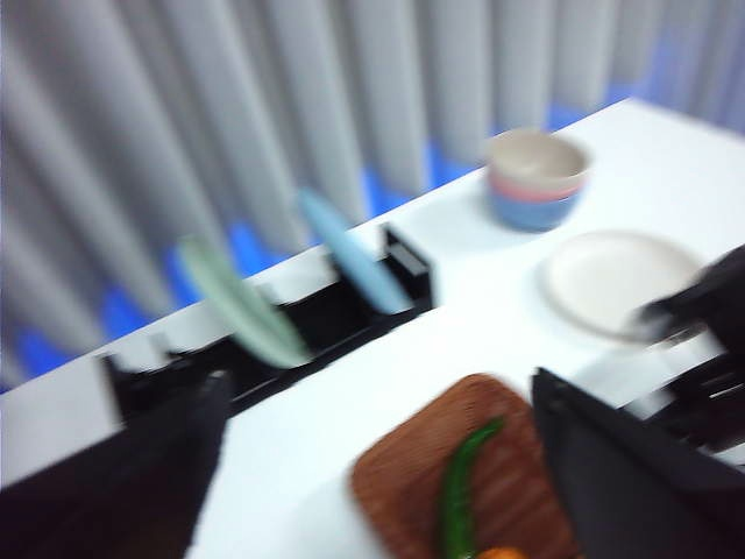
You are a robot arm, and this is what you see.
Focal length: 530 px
Could you estimate how far the basket at (402,490) is from the fingertips of the gripper? Reply in plain English.
I estimate 43.8 cm.
